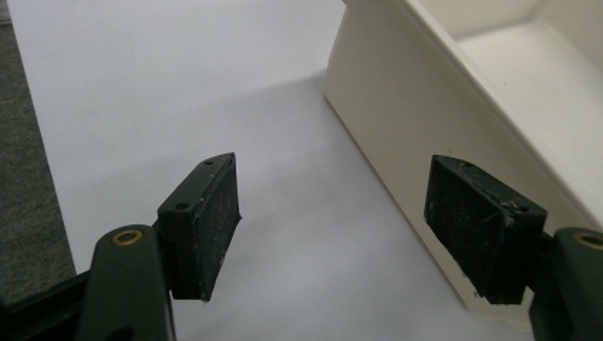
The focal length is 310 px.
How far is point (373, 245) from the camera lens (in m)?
0.166

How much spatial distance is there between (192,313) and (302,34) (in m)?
0.187

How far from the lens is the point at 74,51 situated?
0.172 meters

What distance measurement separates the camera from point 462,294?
160 mm

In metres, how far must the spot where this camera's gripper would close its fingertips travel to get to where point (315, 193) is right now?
0.060

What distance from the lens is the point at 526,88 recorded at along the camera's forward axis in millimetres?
257

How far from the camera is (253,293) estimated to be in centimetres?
14.2

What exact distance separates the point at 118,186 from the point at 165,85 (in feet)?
0.210

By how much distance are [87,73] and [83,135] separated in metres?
0.040

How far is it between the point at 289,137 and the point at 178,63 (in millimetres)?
81

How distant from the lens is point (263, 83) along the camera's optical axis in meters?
0.194

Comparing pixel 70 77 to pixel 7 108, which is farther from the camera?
pixel 7 108

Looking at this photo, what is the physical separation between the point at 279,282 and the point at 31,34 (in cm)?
19.0

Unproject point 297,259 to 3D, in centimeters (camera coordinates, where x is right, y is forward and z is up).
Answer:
(-0.2, 15.3, -4.4)

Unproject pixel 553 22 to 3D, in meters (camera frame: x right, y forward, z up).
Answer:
(0.238, 0.289, 0.141)

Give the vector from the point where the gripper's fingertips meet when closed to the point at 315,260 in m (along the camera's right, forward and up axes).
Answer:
(-0.003, 0.043, -0.043)

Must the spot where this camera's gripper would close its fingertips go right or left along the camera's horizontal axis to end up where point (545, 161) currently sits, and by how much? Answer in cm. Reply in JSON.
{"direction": "right", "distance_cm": 6.4}

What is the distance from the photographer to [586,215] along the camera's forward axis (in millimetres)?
90

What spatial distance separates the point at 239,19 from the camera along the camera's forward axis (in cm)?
21.2

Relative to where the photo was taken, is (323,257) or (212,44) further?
(212,44)

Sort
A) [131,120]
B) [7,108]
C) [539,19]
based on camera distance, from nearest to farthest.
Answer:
[131,120]
[539,19]
[7,108]

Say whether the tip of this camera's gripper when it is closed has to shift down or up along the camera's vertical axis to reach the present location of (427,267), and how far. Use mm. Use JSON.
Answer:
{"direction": "down", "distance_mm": 51}

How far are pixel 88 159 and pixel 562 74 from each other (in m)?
0.376

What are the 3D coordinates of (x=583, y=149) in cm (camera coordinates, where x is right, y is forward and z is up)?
(22.3, 24.2, 1.7)

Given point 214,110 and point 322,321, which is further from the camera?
point 214,110

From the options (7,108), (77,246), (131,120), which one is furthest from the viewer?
(7,108)

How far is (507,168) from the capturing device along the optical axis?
4.15 inches
